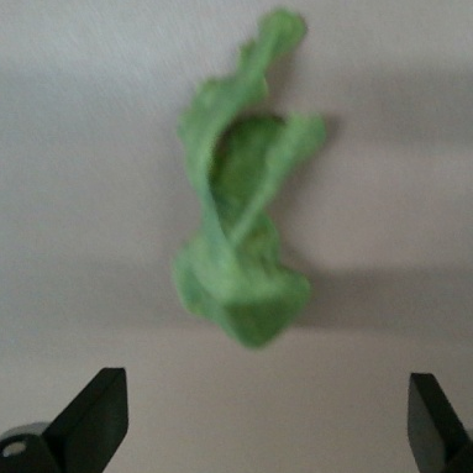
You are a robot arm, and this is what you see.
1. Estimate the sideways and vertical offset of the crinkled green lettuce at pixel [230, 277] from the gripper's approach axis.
1.6 centimeters left and 3.7 centimeters up
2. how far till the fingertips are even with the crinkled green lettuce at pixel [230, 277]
approx. 2.1 centimeters
